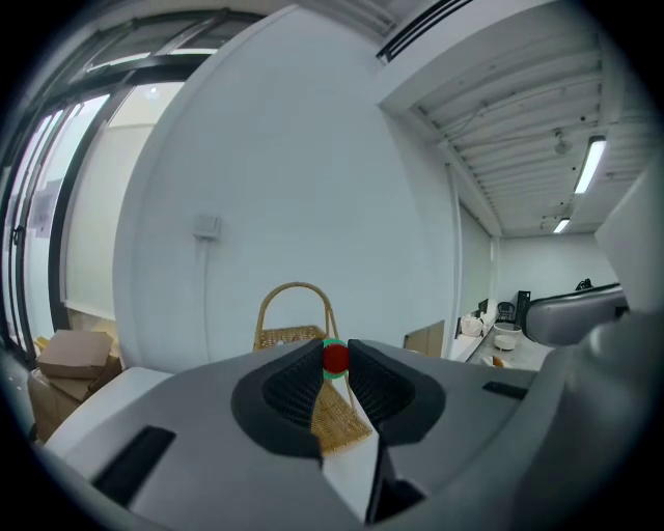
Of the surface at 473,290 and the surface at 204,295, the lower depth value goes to the surface at 204,295.
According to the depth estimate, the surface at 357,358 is 0.086 m from the camera.
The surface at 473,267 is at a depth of 2.205 m.
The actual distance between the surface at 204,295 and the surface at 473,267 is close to 3.368 m.
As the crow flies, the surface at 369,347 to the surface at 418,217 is 1.167 m.
